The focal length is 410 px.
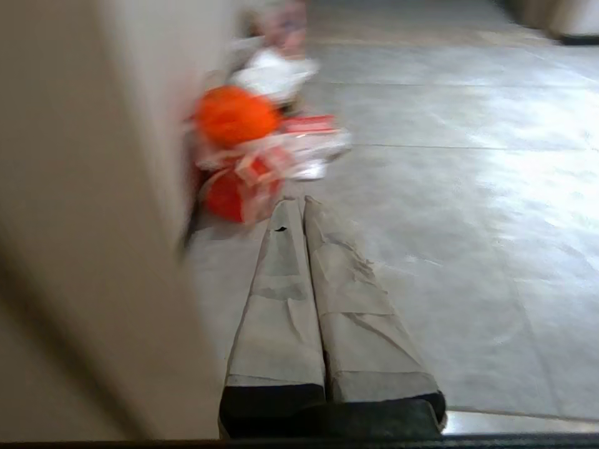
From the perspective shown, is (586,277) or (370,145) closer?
(586,277)

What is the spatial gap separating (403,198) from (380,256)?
0.748 feet

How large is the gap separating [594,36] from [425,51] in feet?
2.300

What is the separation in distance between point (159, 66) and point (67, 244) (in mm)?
662

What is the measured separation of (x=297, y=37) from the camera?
1.647 m

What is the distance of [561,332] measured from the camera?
2.860 ft

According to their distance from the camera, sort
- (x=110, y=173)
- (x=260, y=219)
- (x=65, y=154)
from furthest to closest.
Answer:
(x=260, y=219)
(x=110, y=173)
(x=65, y=154)

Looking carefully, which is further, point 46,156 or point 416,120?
point 416,120

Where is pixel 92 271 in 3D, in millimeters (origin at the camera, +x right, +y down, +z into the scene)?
(-139, 32, 261)

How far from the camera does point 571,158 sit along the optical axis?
129.2 centimetres

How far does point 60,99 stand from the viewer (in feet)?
0.716

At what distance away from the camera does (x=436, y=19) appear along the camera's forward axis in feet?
6.863

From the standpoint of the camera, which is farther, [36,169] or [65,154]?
[65,154]

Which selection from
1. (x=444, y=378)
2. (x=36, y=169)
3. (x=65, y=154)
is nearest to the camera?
(x=36, y=169)

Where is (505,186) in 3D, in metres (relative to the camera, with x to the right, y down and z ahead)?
(0.576, -0.107, 1.194)

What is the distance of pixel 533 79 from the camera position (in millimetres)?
1644

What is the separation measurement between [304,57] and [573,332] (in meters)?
1.413

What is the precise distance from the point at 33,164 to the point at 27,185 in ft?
0.038

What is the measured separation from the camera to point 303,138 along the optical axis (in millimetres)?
1225

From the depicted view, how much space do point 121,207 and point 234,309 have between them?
0.620 m

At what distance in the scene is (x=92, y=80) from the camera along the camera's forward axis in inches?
9.85

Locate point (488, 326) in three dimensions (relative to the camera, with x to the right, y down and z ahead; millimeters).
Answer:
(391, 214, 878)

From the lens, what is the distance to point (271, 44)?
1.603 meters
